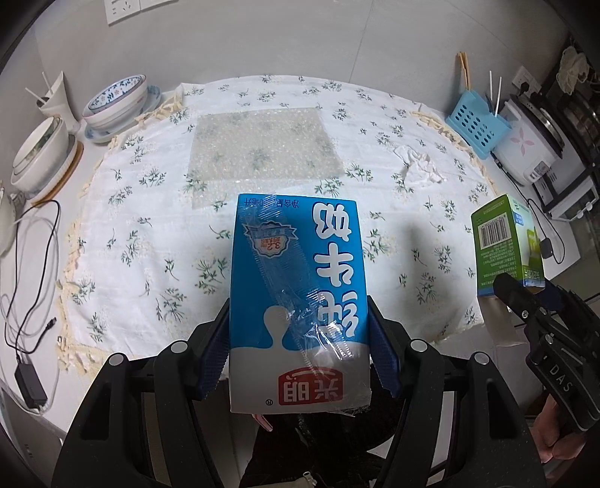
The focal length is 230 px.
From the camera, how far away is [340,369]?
92 mm

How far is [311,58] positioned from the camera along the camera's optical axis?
0.388 m

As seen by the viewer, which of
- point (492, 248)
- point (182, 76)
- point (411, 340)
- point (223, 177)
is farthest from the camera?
point (182, 76)

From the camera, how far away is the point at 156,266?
0.239m

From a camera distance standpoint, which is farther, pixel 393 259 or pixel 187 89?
pixel 187 89

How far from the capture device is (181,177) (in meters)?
0.294

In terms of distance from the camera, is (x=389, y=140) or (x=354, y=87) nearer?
(x=389, y=140)

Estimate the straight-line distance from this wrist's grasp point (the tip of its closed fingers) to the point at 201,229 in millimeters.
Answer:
188

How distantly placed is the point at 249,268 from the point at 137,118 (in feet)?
1.364

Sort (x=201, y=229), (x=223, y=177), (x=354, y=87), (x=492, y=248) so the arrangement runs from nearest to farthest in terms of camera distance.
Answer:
(x=492, y=248)
(x=201, y=229)
(x=223, y=177)
(x=354, y=87)

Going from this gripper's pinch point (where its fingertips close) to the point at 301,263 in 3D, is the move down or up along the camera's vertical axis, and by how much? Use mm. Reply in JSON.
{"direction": "up", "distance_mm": 27}

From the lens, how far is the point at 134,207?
0.266 meters

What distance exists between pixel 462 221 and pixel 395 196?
142mm

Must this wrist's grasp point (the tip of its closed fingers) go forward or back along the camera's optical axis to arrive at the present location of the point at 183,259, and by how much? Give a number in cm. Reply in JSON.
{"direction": "forward", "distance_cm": 11.8}

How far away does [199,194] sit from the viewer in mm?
286

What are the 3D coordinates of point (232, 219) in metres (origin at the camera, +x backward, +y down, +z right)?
(-0.278, -0.034, -0.081)

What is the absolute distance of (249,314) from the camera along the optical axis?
0.314ft

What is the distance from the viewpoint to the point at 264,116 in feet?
1.204

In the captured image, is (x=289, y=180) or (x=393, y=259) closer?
(x=393, y=259)

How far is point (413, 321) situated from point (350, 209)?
0.205m

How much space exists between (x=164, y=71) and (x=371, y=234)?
552 mm

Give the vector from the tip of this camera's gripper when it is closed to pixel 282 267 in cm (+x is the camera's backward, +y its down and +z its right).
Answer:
(2.6, -2.6, -0.7)

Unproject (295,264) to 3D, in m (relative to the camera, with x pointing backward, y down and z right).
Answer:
(-0.105, 0.008, -0.001)

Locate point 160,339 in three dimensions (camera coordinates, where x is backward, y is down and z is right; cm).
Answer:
(-20.5, 10.0, -15.0)

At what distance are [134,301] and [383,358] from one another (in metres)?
0.266

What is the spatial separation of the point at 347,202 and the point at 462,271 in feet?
0.943

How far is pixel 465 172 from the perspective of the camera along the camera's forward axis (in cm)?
39.3
